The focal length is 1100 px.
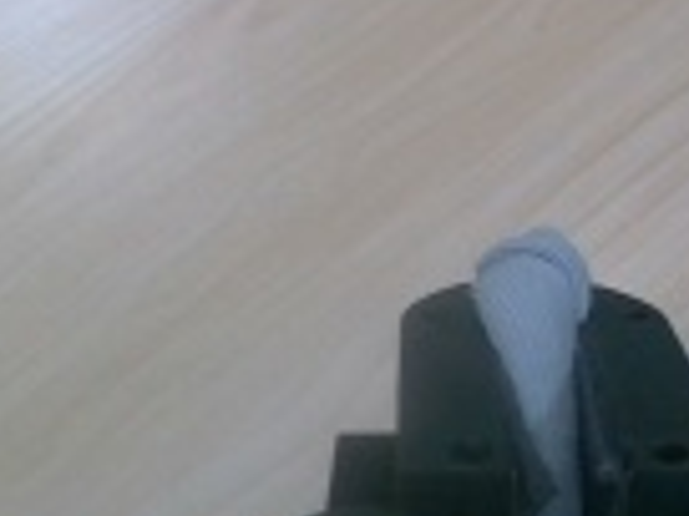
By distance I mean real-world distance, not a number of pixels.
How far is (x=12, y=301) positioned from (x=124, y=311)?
3.1cm

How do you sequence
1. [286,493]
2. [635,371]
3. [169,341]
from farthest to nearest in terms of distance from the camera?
[169,341] → [286,493] → [635,371]

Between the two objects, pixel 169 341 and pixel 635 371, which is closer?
pixel 635 371

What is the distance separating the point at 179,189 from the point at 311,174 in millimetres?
39

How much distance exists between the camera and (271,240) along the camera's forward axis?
0.32 metres

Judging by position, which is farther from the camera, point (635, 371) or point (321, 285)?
point (321, 285)

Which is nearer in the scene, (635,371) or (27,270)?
(635,371)

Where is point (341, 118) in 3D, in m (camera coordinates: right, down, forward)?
(0.000, -0.043, 0.348)

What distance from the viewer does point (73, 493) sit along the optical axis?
0.913 feet

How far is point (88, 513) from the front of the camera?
0.28 m

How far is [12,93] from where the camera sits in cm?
35.5

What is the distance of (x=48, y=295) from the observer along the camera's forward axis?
31.2 cm

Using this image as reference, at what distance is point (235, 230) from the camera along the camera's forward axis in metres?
0.32

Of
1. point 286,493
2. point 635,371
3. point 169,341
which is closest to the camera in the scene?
point 635,371

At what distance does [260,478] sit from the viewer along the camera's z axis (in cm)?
28.0

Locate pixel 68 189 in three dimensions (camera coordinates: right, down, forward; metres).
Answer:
(-0.081, -0.020, 0.333)

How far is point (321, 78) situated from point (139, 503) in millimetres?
151

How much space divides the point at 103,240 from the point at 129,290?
2.0 centimetres

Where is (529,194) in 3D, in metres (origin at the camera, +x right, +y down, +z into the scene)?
(0.056, -0.019, 0.330)

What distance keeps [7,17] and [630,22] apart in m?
0.21

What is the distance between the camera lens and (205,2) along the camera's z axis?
0.38 meters

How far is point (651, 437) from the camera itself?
0.08 meters

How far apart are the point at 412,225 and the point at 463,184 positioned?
0.02 metres
